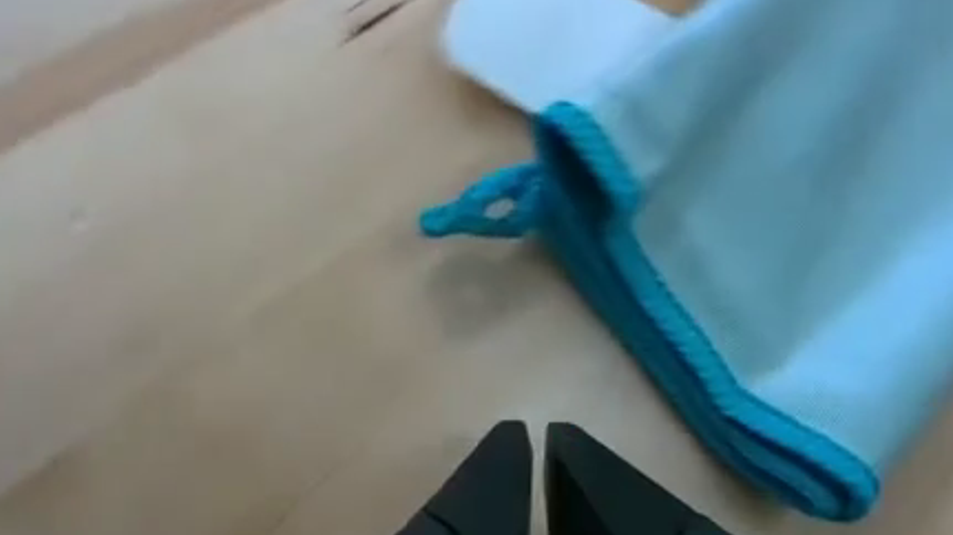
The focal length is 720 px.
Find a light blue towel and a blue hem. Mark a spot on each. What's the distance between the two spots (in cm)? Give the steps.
Light blue towel: at (810, 195), depth ≈ 13.1 cm
Blue hem: at (790, 458), depth ≈ 11.6 cm
Gap across the image ≈ 4.7 cm
Depth gap = 13.1 - 11.6 = 1.5 cm
Distance = sqrt(gap across the image^2 + depth gap^2) = sqrt(4.7^2 + 1.5^2) = 4.9 cm
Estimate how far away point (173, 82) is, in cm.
11.7
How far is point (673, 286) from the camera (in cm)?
12.0
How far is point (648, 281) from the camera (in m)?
0.119
